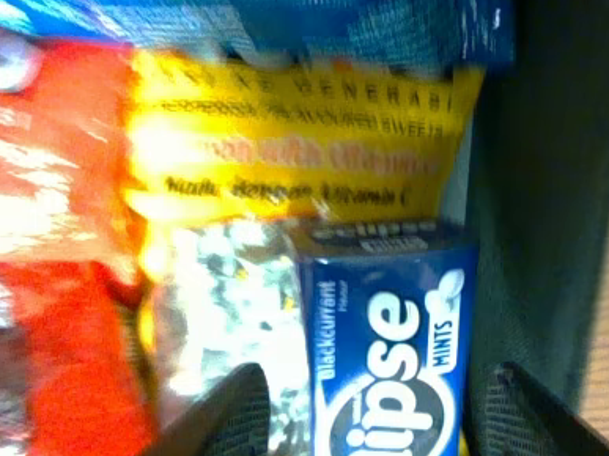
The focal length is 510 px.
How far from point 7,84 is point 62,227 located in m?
0.032

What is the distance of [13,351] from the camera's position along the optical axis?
134mm

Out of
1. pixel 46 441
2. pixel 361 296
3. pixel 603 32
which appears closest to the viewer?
pixel 603 32

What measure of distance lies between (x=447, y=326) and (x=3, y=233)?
96 mm

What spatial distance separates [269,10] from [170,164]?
41 millimetres

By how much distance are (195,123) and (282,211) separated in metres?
0.026

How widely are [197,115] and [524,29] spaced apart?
7.1 cm

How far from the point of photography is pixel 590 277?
7.9 cm

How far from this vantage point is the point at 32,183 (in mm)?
114

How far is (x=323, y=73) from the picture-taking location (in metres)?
0.110

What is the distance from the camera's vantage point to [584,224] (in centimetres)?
8.0

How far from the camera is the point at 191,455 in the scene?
0.064m

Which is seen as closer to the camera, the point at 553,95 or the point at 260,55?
the point at 553,95

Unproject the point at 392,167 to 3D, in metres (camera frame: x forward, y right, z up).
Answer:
(0.112, 0.020, 0.014)

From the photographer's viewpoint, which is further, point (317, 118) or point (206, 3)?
point (317, 118)

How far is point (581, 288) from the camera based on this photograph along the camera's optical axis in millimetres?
81

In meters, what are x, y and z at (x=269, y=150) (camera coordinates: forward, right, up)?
(0.109, -0.007, 0.016)

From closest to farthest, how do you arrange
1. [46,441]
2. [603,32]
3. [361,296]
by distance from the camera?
[603,32], [361,296], [46,441]

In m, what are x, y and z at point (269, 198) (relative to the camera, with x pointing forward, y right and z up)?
(0.112, -0.007, 0.006)

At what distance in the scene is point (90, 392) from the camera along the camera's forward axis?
13.4 centimetres

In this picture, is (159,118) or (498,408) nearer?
(498,408)

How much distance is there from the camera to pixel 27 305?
137mm

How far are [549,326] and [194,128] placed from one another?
8.1 centimetres
